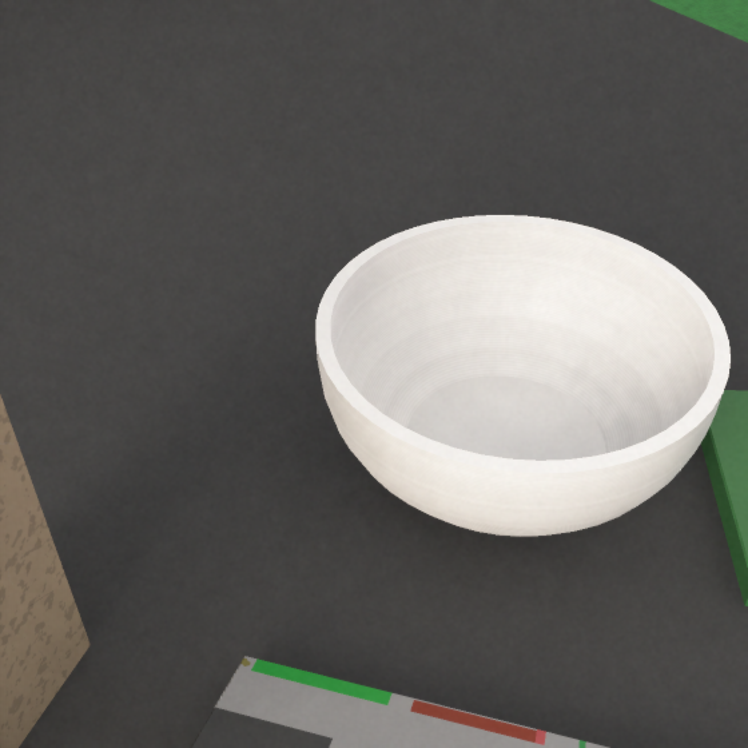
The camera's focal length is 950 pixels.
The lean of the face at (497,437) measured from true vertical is 90°.
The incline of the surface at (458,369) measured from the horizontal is 40°.
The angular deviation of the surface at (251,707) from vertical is 72°.
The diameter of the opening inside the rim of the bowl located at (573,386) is 9.3 cm.
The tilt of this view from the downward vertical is 49°.
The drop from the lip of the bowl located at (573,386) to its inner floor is 4.1 cm.
